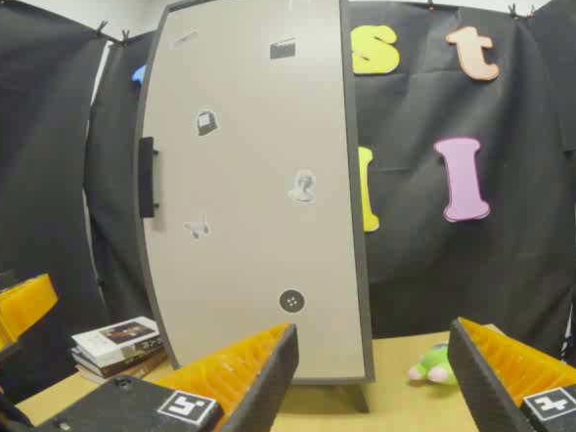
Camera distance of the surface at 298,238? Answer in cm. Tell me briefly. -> 44.3 cm or so.
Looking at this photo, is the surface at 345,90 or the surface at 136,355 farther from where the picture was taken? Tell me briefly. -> The surface at 136,355 lies farther out.
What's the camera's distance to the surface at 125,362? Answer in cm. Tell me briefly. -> Somewhere near 65.4 cm.
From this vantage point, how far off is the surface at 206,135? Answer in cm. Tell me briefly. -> That's 46.9 cm.
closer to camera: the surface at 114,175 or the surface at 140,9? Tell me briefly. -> That would be the surface at 114,175.
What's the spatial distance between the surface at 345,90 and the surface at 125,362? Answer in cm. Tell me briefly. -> I get 84.8 cm.
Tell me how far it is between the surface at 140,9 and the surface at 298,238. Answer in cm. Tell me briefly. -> Roughly 179.0 cm in a straight line.
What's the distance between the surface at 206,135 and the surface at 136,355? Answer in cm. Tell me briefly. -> About 65.7 cm apart.
